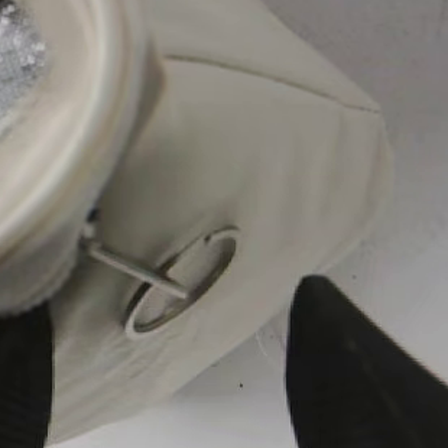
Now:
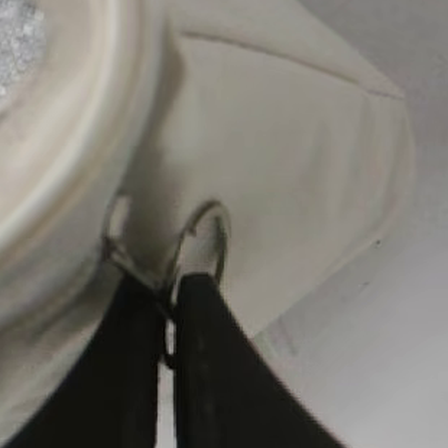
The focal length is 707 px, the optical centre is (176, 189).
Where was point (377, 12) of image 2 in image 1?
[350, 19]
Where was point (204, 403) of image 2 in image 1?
on the gripper
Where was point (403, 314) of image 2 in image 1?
[389, 306]
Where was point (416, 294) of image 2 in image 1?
[400, 286]
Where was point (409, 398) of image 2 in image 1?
hidden
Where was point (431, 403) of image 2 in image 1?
hidden
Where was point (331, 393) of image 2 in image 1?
hidden
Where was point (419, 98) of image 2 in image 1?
[394, 100]
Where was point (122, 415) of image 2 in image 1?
on the gripper
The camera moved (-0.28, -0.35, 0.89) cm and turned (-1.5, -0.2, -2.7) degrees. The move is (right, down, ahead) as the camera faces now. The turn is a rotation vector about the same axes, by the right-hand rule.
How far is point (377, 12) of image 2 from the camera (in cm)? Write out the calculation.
Match in image 1: (350, 19)
Lens distortion: small
Without the rotation = (350, 19) rotated by (1.5, 0.2, 2.7) degrees = (362, 8)
Shift in x = 362 - 377 = -15 px
Pixels from centre = 362 - 176 = 186 px
Depth = (focal length × move right - pixels from centre × move ahead) / shift = (707 × (-0.28) - 186 × 0.89) / (-15) = (-197.96 - 165.54) / (-15) = -363.5 / (-15) = 24.2 cm
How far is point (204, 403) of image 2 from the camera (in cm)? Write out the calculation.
Match in image 1: it moves with the camera, so can't triangulate
Depth ≈ 8.1 cm
